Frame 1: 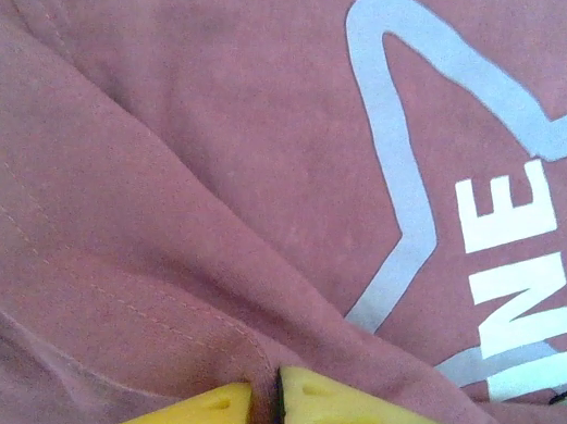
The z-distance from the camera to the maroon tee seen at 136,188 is 10.9 cm.
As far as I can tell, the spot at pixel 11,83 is 10.2 cm from the camera.
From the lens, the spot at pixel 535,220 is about 14.2 cm away.
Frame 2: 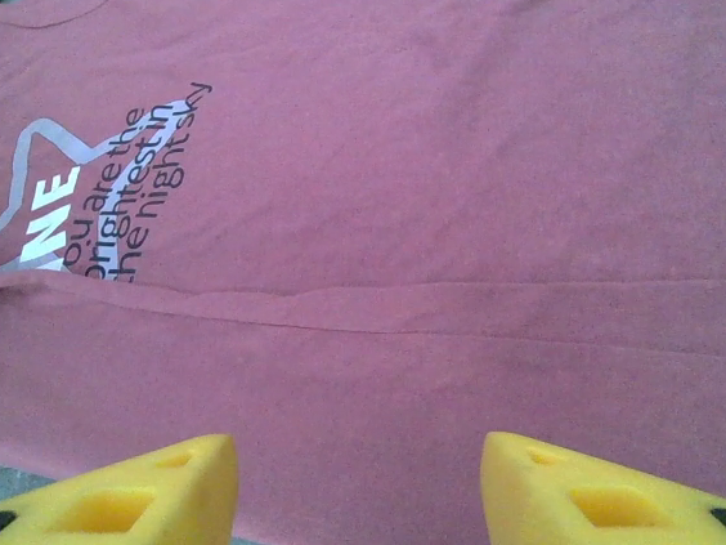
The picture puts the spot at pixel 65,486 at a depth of 7.0 cm.
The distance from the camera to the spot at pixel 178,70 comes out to 31.3 cm.
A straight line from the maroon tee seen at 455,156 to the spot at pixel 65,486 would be 18.9 cm long.
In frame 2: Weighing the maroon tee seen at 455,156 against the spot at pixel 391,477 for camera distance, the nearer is the spot at pixel 391,477.
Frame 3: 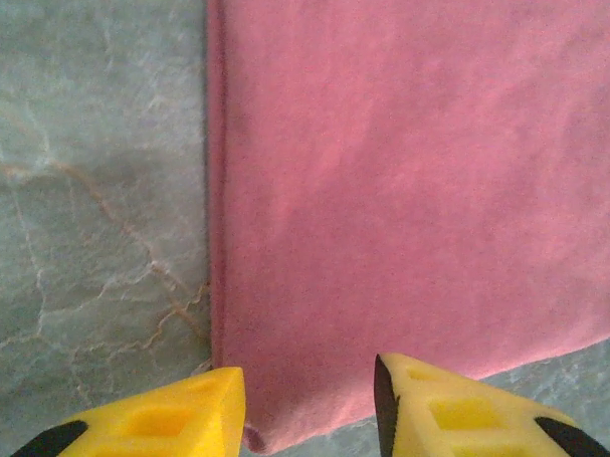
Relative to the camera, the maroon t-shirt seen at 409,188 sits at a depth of 14.1 cm.
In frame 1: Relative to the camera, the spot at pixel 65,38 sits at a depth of 10.9 cm.
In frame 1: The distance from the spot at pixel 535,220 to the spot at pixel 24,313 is 15.2 cm.
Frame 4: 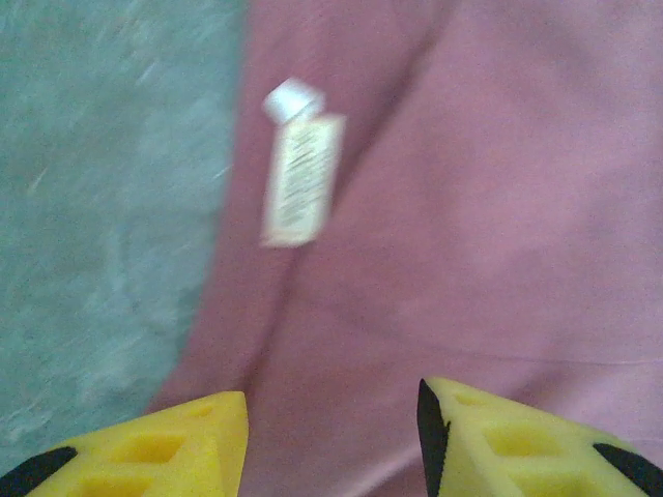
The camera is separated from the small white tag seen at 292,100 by 12.8 cm.
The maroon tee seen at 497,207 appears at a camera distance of 14.2 cm.
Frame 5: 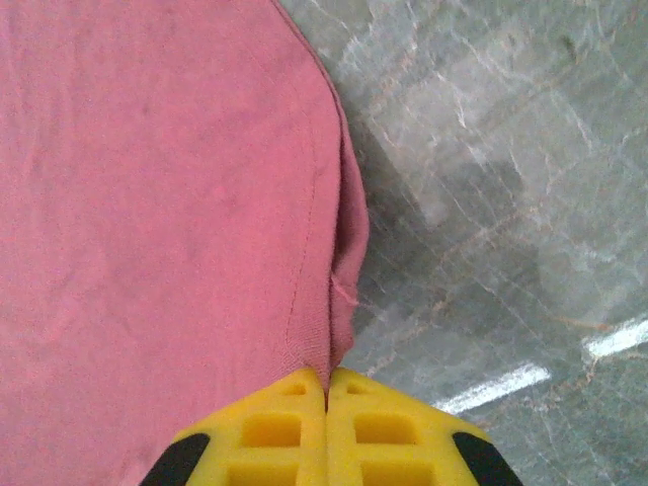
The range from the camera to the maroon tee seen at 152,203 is 20.3 cm.
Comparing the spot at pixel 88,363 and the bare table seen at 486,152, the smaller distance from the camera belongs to the bare table seen at 486,152.
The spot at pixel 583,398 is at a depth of 14.7 cm.
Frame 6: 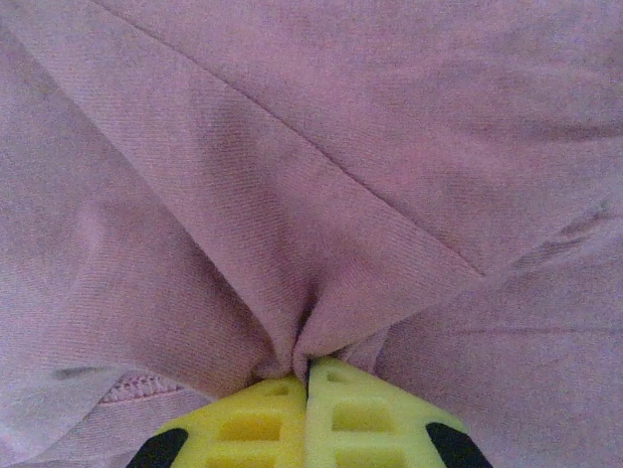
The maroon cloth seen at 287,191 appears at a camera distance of 8.4 cm.
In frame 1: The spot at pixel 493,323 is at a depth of 14.1 cm.
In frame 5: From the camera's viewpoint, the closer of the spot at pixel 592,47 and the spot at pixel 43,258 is the spot at pixel 592,47.
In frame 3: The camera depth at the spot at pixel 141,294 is 10.6 cm.
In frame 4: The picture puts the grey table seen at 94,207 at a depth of 12.1 cm.
